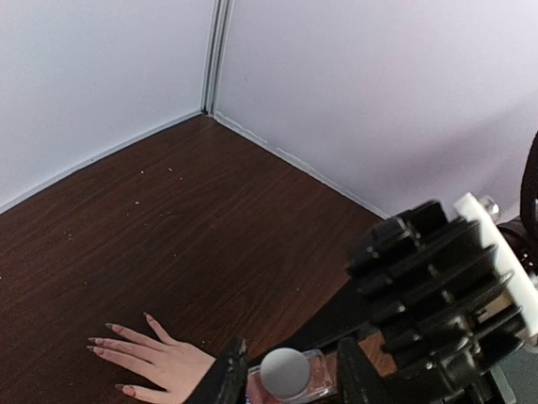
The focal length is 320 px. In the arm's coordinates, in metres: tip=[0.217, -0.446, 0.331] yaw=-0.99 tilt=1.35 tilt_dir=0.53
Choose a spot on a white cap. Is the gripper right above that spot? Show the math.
White cap: pixel (284, 366)
Going straight down, the gripper lands at: (293, 351)
Error right in the picture ~ -0.003 m
Error up in the picture ~ -0.006 m
Picture right, in the arm's axes = (cos(yaw), sin(yaw)) = (cos(-0.99), sin(-0.99)) = (0.549, -0.836)
Picture up, in the arm's axes = (-sin(yaw), cos(yaw)) = (0.836, 0.549)
Move = error right * picture right + error up * picture up = -0.003 * (0.549, -0.836) + (-0.006) * (0.836, 0.549) = (-0.007, -0.001) m
Target = tip + move = (0.217, -0.446) + (-0.007, -0.001) = (0.210, -0.447) m
Length of the move = sqrt((-0.007)**2 + (-0.001)**2) = 0.007 m
Lined up (within 0.02 m)? 0.007 < 0.02, so yes
